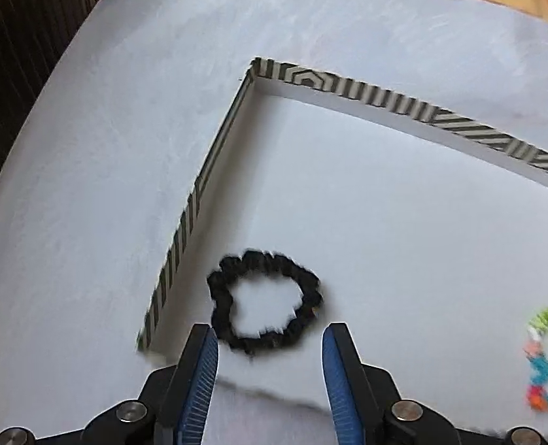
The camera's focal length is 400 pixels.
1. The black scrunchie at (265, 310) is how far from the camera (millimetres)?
Looks like 232 mm.
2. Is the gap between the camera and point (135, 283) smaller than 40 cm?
Yes.
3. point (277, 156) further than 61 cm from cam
No.
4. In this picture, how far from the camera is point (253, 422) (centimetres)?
Maybe 20.1 cm.
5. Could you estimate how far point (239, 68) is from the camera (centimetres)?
31.8 cm, roughly.
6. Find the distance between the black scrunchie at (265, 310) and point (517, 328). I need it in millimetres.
181 mm or so.
